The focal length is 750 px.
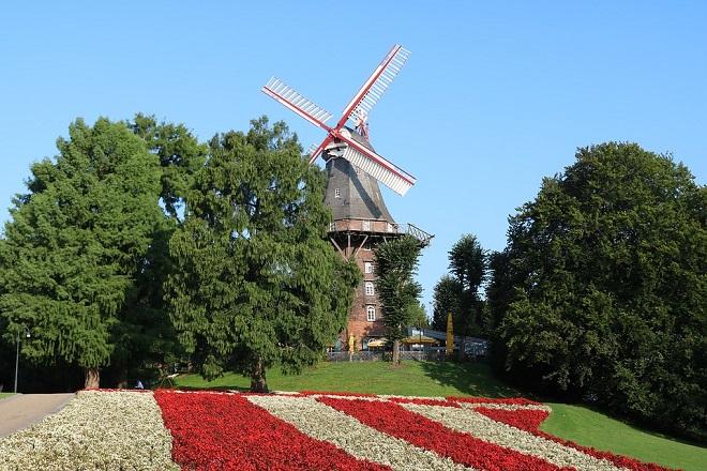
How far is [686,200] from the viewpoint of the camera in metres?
44.2

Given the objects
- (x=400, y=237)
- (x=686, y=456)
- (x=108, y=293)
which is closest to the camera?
(x=686, y=456)

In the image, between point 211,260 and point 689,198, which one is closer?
point 211,260

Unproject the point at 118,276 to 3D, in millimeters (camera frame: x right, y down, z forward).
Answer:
(-11988, 2103, 38125)

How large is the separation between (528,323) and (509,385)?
9845 millimetres

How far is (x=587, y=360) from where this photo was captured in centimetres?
4147

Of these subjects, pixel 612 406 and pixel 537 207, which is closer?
pixel 612 406

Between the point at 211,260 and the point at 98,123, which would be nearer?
the point at 211,260

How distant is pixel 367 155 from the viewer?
212 ft

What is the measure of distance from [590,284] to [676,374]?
6.84 metres

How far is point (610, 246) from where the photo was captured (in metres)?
42.2

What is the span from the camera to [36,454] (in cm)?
1527

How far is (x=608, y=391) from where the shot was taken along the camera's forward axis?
3991 cm

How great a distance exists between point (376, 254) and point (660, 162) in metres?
21.3

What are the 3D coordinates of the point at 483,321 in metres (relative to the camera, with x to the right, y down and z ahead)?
(11.35, 7.52, 65.19)

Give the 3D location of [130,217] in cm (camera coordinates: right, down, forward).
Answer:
(-1168, -92, 3909)

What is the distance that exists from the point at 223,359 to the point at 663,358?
22361 mm

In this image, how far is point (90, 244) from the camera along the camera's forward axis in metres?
37.6

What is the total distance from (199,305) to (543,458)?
56.3 ft

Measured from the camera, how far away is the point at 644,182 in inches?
1789

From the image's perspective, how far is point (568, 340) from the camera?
4141cm

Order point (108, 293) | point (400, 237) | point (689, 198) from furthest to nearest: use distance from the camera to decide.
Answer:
point (400, 237) > point (689, 198) > point (108, 293)

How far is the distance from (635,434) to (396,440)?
1575 centimetres
